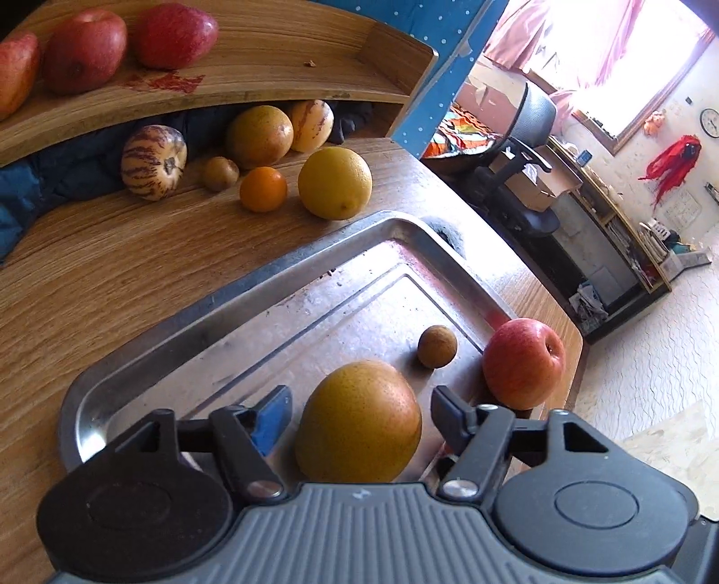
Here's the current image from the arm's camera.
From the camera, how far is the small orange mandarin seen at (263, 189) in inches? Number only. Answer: 8.4
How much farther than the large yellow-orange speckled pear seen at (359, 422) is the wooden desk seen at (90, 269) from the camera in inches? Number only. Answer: 1.4
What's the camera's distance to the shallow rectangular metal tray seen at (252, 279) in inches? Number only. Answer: 7.1
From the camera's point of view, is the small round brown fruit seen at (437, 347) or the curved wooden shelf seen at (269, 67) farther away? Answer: curved wooden shelf
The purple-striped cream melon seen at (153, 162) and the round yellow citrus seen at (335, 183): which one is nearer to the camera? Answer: purple-striped cream melon
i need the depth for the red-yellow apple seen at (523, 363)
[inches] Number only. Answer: 7.8
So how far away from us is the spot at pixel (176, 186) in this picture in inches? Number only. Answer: 7.6
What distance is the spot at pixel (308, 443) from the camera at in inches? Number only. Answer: 4.7
